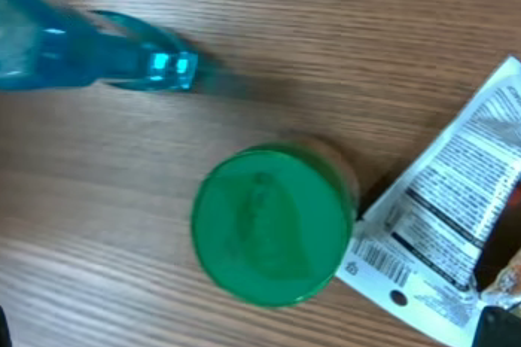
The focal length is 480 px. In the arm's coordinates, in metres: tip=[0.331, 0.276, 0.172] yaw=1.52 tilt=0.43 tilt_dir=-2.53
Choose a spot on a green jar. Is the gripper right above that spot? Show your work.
Green jar: pixel (277, 198)
Spot straight below the gripper: (310, 216)
Gap right in the image ~ -0.013 m
Gap up in the image ~ 0.006 m
Image right, in the arm's axes = (cos(yaw), sin(yaw)) = (cos(1.52), sin(1.52)) = (0.051, 0.999)
Image up, in the arm's axes = (-sin(yaw), cos(yaw)) = (-0.999, 0.051)
Move = gap right * image right + gap up * image up = -0.013 * (0.051, 0.999) + 0.006 * (-0.999, 0.051) = (-0.007, -0.013) m
New position = tip + move = (0.331, 0.276) + (-0.007, -0.013) = (0.324, 0.263) m
Length of the move = sqrt((-0.007)**2 + (-0.013)**2) = 0.015 m
Lined up (within 0.02 m)? 0.015 < 0.02, so yes
